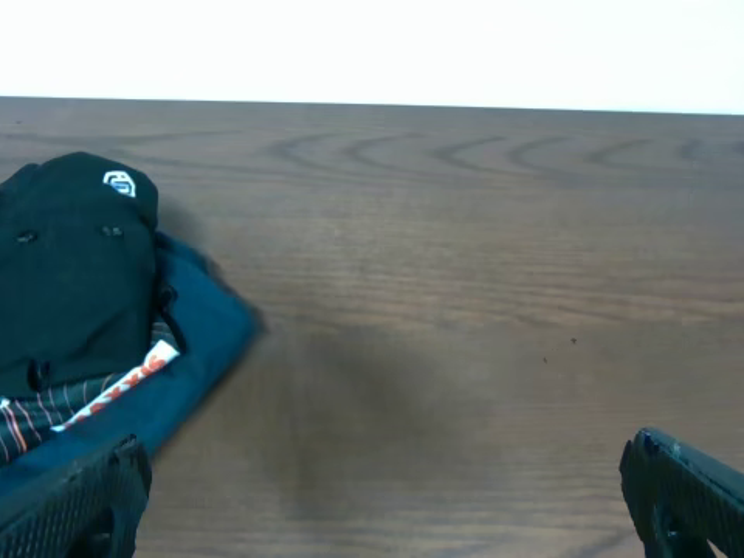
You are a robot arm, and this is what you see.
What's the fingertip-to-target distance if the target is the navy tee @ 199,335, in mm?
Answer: 295 mm
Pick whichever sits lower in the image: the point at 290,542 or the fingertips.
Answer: the point at 290,542
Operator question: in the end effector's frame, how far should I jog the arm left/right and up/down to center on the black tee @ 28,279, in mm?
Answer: 215 mm left, then 60 mm down
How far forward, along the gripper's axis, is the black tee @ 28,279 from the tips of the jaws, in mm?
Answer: 198 mm
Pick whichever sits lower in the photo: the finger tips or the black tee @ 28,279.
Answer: the finger tips
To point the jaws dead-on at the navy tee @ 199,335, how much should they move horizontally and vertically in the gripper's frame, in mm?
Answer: 134 mm left, then 121 mm down
